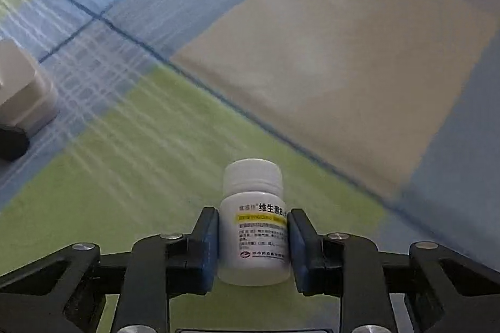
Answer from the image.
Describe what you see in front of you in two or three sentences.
A small white bottle with a printed label and a yellow stripe sits between my two dark gripper fingers. Beneath it is a patterned surface with patches of green, blue and beige. Part of a white object with something black beside it shows at the left edge.

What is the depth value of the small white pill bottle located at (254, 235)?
About 11.5 cm.

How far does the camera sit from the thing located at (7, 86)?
About 16.8 cm.

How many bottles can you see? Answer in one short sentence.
I can see one bottle.

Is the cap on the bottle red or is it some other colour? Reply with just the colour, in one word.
White

